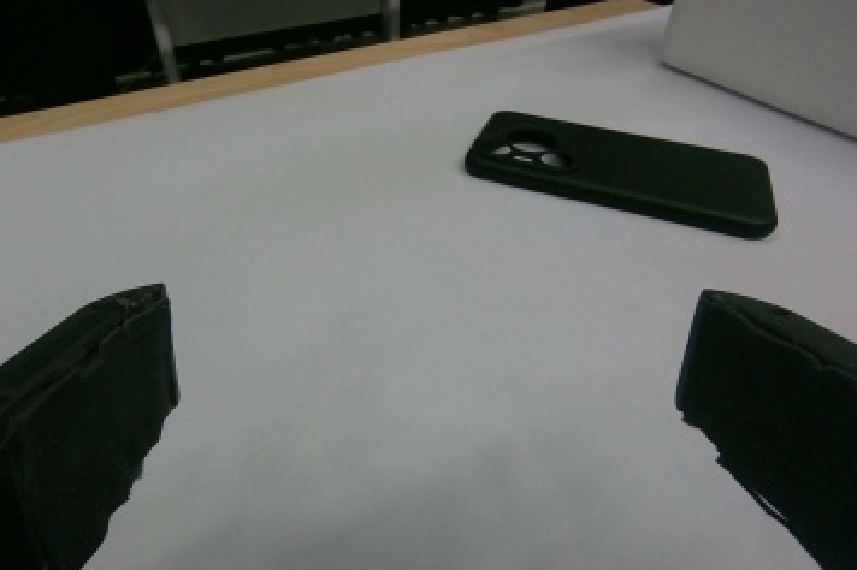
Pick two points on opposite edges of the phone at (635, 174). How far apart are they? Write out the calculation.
Physical size ≈ 16.2 cm
Endpoints: (473, 142), (773, 202)
Size in pixels = √((773 − 473)² + (202 − 142)²) = 306 px
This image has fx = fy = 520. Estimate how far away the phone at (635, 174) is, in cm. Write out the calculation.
Distance = focal length × physical size ÷ size in pixels = 520 × 16.2 ÷ 306 = 27.5 cm
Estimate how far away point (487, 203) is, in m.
0.29
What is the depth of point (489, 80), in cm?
41.3
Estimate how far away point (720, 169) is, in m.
0.30
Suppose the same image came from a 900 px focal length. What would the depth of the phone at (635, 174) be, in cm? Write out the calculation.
Distance = focal length × physical size ÷ size in pixels = 900 × 16.2 ÷ 306 = 47.6 cm
